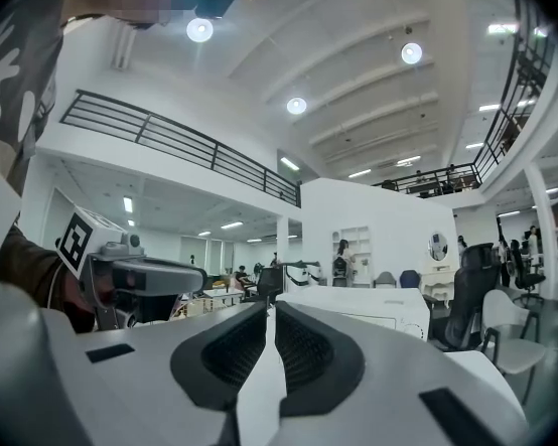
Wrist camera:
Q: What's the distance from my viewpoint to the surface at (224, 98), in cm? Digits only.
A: 325.6
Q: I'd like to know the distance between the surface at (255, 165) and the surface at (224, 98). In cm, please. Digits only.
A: 208.3
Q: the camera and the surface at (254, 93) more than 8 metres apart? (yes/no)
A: No
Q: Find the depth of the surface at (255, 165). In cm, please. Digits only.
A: 384.0
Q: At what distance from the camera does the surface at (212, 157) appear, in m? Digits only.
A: 2.871
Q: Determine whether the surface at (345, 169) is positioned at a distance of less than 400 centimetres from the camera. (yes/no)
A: No
